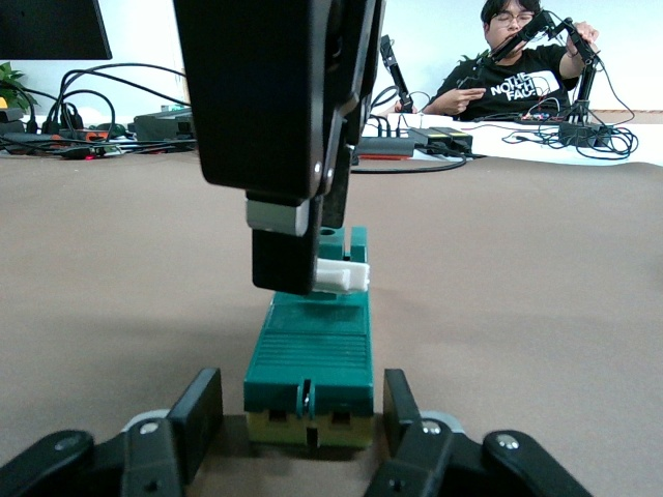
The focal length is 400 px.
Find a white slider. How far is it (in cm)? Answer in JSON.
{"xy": [337, 276], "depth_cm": 15.3}
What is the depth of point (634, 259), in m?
0.28
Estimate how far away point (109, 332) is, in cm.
20.3
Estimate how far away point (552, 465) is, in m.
0.10
